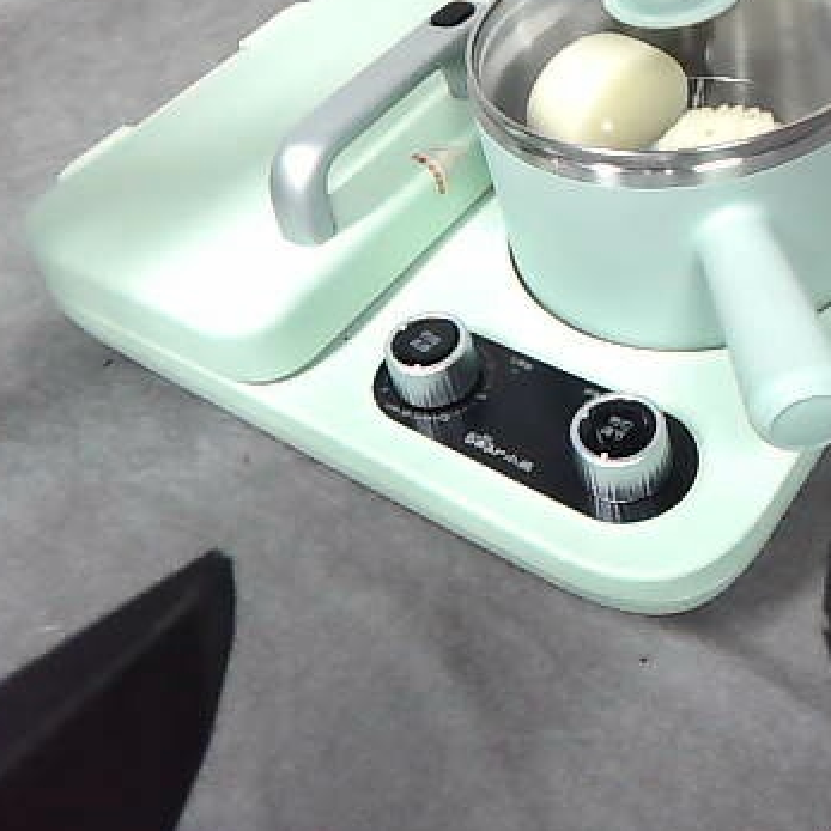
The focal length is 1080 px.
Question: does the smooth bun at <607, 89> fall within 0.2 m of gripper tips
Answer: No.

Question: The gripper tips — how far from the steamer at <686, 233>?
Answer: Approximately 0.251 m.

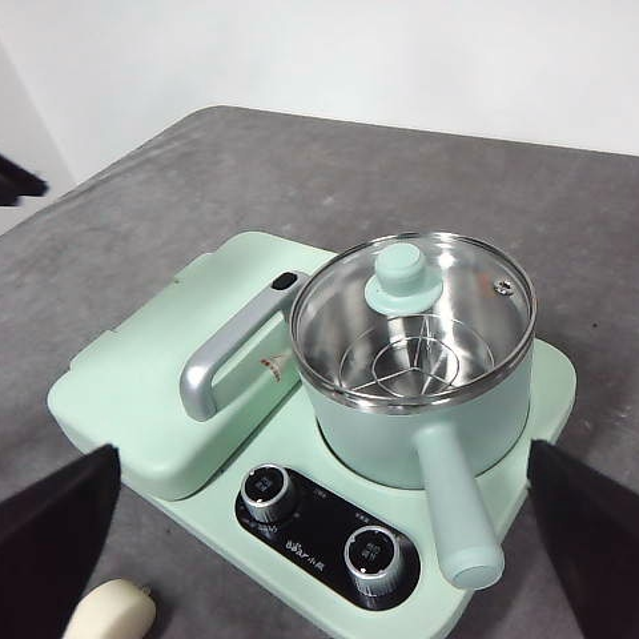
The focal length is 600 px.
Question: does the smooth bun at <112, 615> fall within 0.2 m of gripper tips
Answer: No.

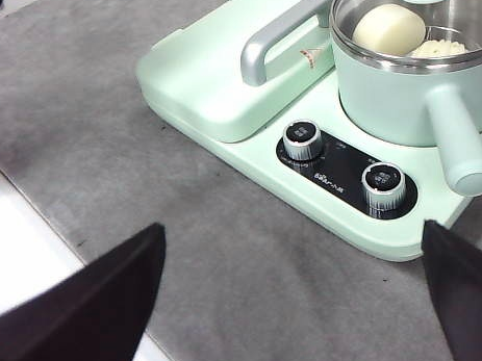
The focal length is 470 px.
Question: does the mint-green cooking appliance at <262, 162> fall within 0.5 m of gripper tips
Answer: Yes.

